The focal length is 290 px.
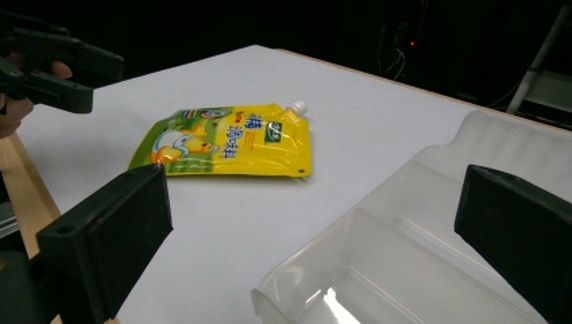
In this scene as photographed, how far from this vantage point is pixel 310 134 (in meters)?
0.38

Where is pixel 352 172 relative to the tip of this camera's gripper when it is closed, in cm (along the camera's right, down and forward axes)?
(6.4, 0.5, 20.5)

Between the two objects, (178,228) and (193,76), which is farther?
(193,76)

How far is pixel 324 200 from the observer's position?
0.28 meters

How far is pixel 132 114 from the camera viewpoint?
1.423 feet

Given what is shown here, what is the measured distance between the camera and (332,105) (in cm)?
44.6

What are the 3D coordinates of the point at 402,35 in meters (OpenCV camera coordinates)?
(0.715, -0.768, 1.780)

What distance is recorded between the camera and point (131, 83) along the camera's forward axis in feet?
1.74

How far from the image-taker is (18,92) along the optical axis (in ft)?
0.71

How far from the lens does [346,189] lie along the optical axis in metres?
0.30

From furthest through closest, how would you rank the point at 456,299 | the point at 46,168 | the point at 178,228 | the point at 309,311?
the point at 46,168
the point at 178,228
the point at 309,311
the point at 456,299

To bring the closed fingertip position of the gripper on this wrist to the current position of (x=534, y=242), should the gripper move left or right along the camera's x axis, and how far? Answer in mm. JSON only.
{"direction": "right", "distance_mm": 50}

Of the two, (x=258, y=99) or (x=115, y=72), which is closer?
(x=115, y=72)

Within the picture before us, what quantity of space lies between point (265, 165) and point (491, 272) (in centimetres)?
21.3

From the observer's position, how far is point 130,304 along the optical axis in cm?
20.5

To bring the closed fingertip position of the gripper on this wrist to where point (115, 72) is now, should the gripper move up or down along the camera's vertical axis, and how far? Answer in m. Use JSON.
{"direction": "up", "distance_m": 0.097}

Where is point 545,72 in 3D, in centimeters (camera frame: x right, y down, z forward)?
(115.2, -39.6, 129.0)

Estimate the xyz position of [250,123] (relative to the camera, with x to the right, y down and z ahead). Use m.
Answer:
(-0.043, -0.047, 0.362)

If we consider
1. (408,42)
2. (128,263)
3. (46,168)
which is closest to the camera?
(128,263)

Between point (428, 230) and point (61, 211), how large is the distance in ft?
1.10

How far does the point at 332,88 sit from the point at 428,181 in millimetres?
309

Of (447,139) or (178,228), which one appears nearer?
(178,228)

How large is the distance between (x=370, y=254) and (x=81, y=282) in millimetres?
175

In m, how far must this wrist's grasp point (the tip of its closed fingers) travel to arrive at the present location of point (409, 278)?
0.11

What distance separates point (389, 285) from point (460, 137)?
128mm

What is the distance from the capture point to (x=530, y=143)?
0.655 ft

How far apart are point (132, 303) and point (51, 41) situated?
23.8 cm
